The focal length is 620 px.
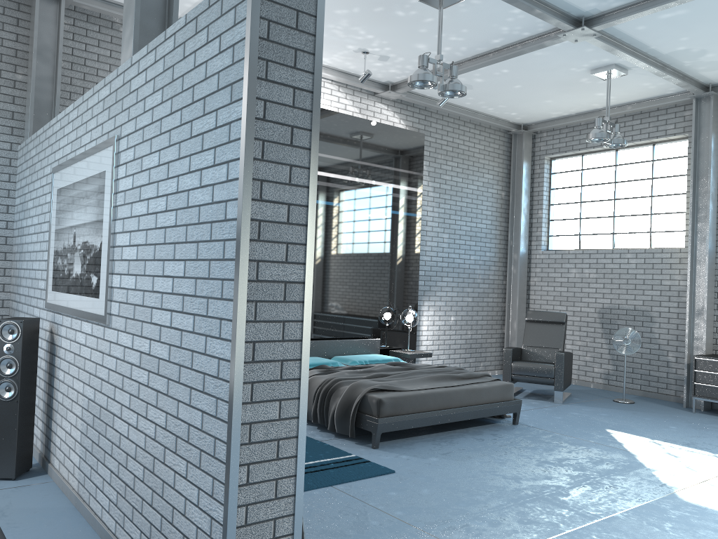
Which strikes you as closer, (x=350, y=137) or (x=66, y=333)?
(x=66, y=333)

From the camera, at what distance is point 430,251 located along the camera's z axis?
9.02 meters

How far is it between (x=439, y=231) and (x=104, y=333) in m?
6.37

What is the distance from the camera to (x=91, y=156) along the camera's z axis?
3684 millimetres

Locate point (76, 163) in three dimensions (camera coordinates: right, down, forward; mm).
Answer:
(-1805, -678, 3966)

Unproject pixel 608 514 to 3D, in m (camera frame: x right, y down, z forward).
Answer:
(1.56, 1.53, 3.88)

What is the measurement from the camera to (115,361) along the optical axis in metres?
3.21

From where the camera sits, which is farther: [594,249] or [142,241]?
[594,249]

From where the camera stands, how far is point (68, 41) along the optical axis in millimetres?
5989

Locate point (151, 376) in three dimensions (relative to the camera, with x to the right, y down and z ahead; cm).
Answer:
(-93, 48, 279)

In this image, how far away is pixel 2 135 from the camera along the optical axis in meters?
5.66

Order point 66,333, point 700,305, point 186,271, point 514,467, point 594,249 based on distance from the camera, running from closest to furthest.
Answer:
point 186,271 < point 66,333 < point 514,467 < point 700,305 < point 594,249

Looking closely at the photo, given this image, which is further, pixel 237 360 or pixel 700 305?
pixel 700 305

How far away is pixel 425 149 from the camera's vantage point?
894cm

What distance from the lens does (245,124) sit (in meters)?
2.17

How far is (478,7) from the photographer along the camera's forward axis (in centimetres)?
582

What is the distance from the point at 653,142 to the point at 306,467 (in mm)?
6861

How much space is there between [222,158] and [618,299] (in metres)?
7.74

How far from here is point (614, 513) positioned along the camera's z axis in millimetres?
3913

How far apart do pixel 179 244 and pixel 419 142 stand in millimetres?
6471

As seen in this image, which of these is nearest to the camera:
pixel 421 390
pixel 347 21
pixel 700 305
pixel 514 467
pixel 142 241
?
pixel 142 241

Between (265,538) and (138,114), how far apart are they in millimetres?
2086

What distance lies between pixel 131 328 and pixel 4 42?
4.11 metres
